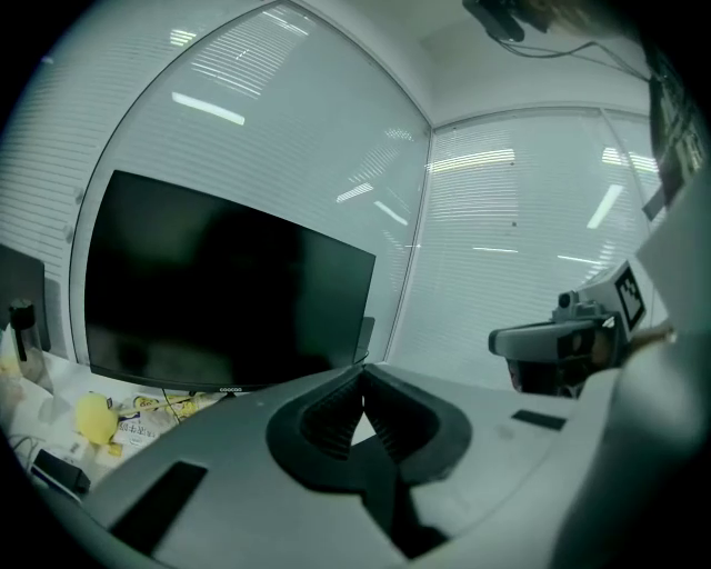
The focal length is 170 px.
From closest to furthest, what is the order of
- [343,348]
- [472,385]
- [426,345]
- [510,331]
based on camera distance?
[510,331]
[343,348]
[472,385]
[426,345]

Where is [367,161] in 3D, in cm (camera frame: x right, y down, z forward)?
(4.1, -50.5, 60.2)

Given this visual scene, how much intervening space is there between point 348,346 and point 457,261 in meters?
0.628

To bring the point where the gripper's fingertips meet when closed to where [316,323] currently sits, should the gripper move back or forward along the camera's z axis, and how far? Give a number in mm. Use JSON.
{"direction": "forward", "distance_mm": 257}

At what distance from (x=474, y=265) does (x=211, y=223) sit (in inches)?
34.57

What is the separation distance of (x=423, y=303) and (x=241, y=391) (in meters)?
0.789

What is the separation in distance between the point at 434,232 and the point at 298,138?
2.434 ft

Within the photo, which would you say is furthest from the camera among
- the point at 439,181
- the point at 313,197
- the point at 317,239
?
the point at 439,181

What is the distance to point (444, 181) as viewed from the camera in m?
0.805

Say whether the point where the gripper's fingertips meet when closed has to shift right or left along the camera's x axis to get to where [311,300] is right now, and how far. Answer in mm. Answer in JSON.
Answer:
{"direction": "left", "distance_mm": 106}

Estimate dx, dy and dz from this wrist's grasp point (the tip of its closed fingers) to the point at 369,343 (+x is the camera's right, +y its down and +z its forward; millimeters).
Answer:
(50, 236, 673)

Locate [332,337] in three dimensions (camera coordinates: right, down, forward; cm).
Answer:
(-6.0, 13.1, 39.9)

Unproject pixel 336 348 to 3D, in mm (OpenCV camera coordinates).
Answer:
(-54, 164, 410)

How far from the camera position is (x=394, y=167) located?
0.713m

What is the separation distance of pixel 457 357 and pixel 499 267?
427mm

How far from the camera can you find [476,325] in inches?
24.13

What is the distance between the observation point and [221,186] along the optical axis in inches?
12.62

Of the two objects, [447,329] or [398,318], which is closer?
[447,329]

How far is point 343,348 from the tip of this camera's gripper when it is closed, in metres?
0.340

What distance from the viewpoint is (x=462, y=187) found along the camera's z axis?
2.395 feet

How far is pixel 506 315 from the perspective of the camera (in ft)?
1.753

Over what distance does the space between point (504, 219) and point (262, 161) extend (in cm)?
94.0

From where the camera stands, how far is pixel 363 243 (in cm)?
66.3

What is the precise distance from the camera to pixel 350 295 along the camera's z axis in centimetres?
42.1

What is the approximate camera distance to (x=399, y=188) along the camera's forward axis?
2.468 ft

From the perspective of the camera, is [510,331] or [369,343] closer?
[510,331]

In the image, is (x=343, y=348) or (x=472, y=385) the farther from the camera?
(x=472, y=385)
